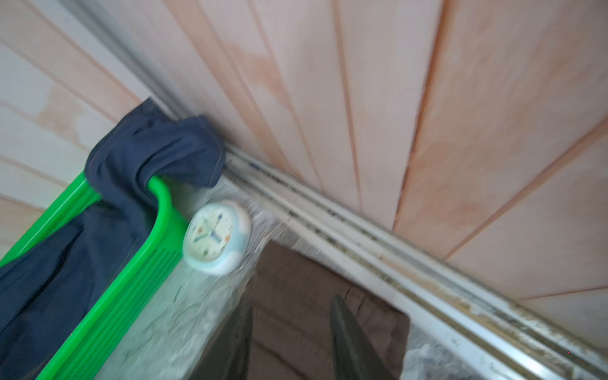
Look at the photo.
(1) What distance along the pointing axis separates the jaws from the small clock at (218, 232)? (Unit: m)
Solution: 0.189
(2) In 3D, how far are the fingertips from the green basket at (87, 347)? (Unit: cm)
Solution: 33.7
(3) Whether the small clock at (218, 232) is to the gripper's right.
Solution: no
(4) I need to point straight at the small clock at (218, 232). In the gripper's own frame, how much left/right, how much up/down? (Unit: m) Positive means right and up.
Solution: (-0.100, -0.109)
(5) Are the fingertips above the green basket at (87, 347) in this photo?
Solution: yes
